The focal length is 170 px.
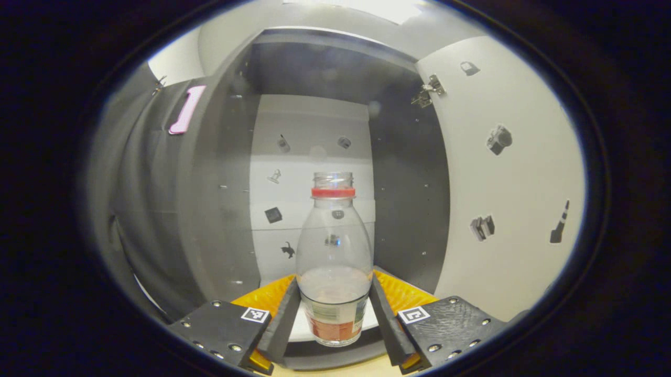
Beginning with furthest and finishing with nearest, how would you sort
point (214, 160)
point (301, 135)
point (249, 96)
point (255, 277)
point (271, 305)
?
point (301, 135) → point (255, 277) → point (249, 96) → point (214, 160) → point (271, 305)

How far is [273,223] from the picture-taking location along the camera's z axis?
0.421 m

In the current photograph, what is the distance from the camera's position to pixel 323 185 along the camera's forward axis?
0.107 m

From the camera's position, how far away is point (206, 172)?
14.2cm

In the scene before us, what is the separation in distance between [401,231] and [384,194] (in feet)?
0.435

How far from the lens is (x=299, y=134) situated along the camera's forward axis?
1.512 feet

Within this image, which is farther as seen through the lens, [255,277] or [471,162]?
[255,277]

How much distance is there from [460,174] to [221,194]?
14.66 inches

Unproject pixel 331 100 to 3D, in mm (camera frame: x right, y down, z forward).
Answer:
(-11, -351, 490)

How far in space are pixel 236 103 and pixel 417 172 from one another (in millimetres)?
391

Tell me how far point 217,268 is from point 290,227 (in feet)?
0.975

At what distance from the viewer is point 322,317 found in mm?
99

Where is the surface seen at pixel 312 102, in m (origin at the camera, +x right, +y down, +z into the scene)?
(-0.074, -0.333, 0.476)

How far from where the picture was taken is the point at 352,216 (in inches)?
4.36

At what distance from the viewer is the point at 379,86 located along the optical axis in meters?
0.367

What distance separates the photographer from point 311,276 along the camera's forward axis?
0.100m

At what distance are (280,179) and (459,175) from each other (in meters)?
0.415

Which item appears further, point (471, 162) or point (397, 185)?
point (397, 185)

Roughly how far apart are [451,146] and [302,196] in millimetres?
380

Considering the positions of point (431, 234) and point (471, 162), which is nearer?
point (471, 162)

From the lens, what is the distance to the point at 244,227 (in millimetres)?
318

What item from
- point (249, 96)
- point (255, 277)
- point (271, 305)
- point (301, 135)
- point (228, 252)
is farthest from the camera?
point (301, 135)

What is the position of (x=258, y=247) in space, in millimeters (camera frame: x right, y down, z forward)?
(-209, 177, 403)
